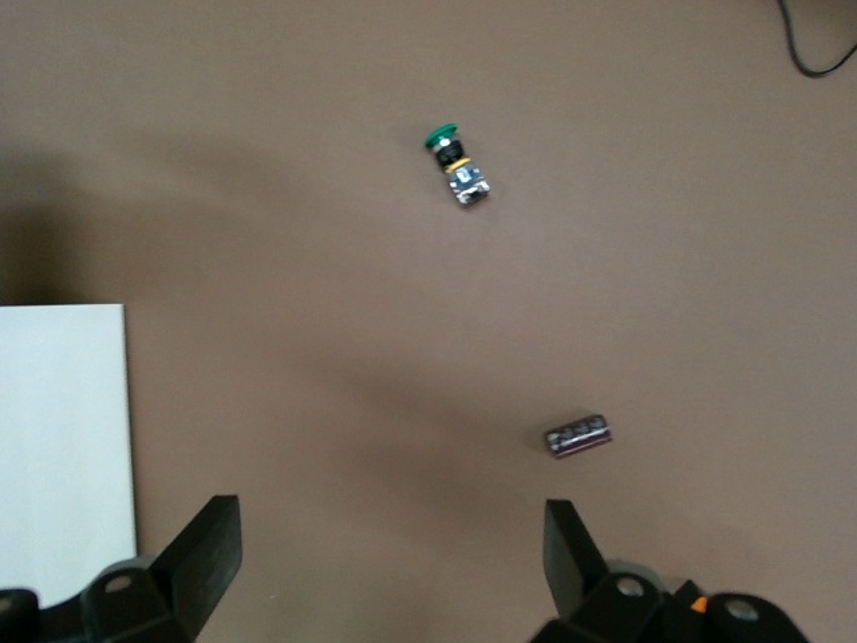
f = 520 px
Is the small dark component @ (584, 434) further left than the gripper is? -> Nope.
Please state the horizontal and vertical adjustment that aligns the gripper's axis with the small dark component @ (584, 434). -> You'd move 6.7 in to the right and 3.8 in down.
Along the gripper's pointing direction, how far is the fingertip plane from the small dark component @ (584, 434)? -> 14.0 in in the pointing direction.
